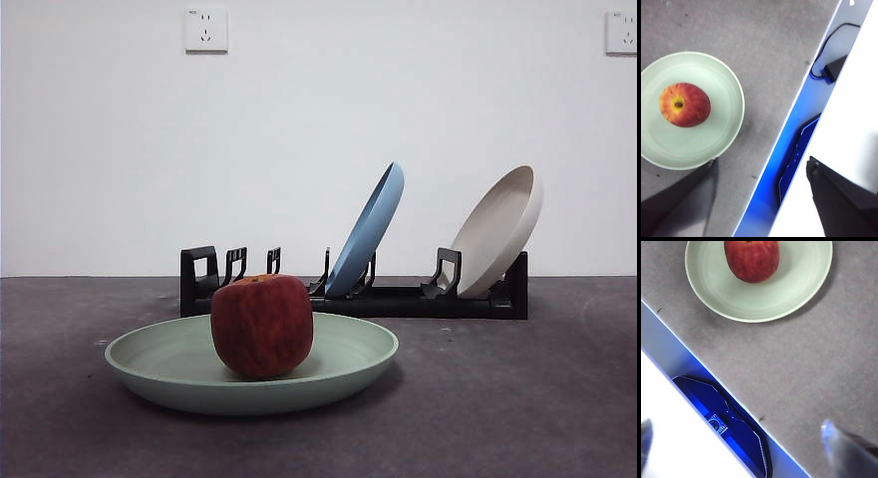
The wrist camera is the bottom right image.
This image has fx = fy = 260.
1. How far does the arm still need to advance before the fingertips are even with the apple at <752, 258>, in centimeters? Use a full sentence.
The fingertips would draw even with the apple at <752, 258> after a forward move of 21.8 cm.
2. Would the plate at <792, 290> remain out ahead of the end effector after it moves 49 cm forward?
No.
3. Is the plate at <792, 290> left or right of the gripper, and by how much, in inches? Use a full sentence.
To be in line with the plate at <792, 290>, the fingertips should slide 2.9 in to the right.
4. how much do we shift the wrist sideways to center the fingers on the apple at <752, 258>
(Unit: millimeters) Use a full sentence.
The side offset from the fingertips to the apple at <752, 258> works out to 15 mm to the right.
